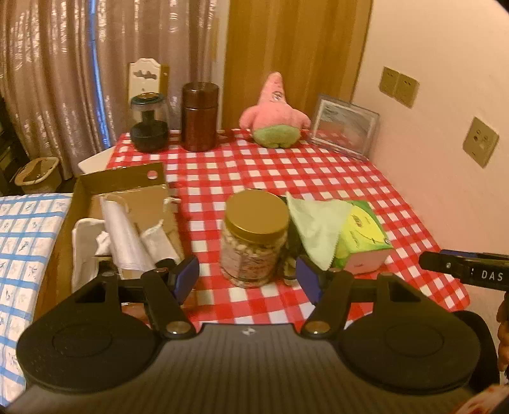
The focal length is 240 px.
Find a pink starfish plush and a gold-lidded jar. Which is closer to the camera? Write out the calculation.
Pink starfish plush: at (274, 124), depth ≈ 67.7 cm
Gold-lidded jar: at (257, 217), depth ≈ 32.4 cm
Compare the depths: 32.4 < 67.7
Closer to the camera: gold-lidded jar
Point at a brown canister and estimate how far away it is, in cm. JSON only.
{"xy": [198, 95], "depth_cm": 59.0}
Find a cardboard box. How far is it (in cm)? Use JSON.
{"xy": [363, 249], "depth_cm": 35.4}
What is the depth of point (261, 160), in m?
0.681
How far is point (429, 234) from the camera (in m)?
0.504
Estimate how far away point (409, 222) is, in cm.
53.5
